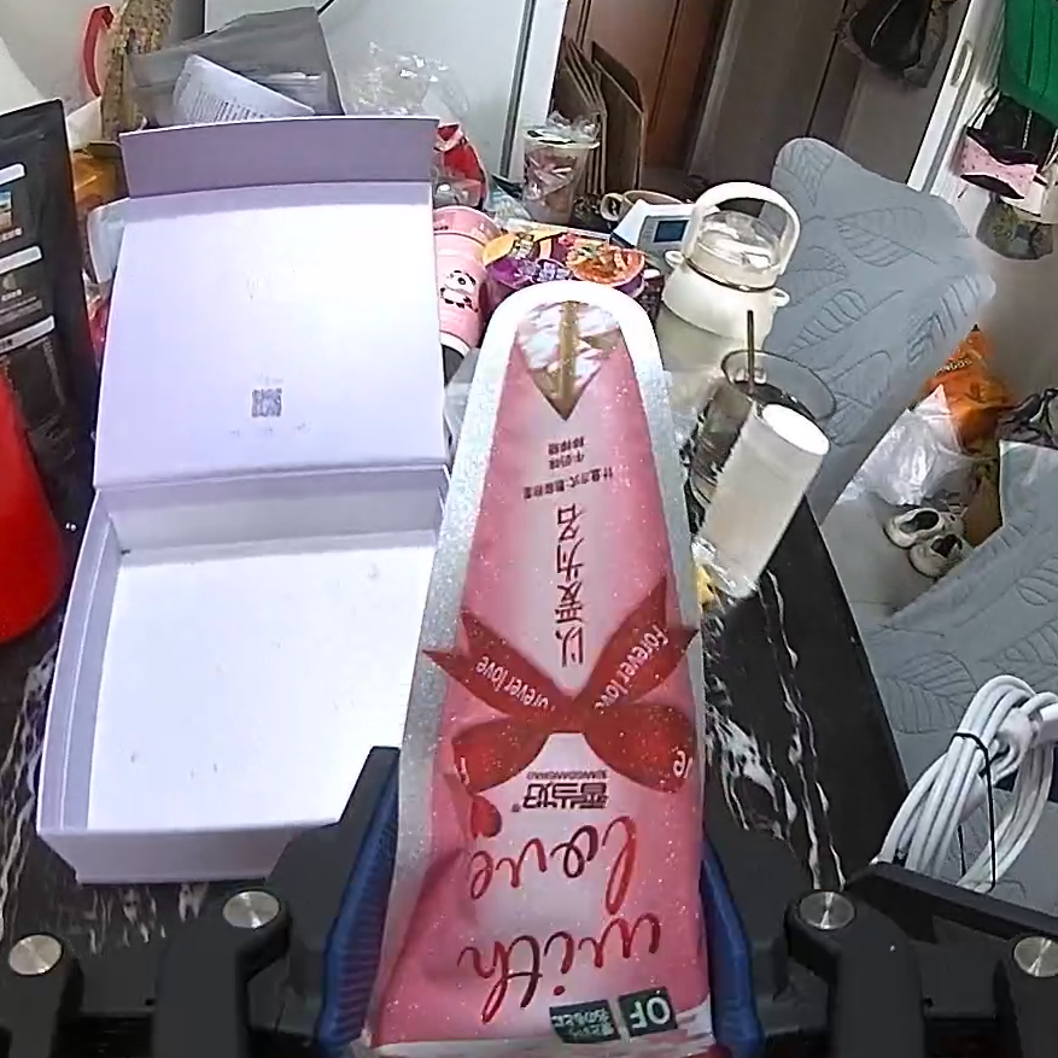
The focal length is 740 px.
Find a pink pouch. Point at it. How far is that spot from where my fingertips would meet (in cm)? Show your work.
Where the fingertips would meet: at (527, 769), depth: about 13.1 cm
Pink pouch: at (543, 917), depth: about 8.3 cm
Forward = object depth - fingertip depth = 8.3 - 13.1 = -4.8 cm
Right of the fingertips: about 0.2 cm
Down from the fingertips: about 0.7 cm
Total distance = sqrt(forward^2 + right^2 + down^2) = sqrt((-4.8)^2 + 0.2^2 + 0.7^2) = 4.9 cm
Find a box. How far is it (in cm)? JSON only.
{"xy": [255, 562], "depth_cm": 43.7}
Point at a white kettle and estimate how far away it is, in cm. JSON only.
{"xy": [724, 280], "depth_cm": 54.9}
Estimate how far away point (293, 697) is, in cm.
38.3
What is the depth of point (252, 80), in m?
0.488
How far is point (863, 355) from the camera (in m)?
0.652
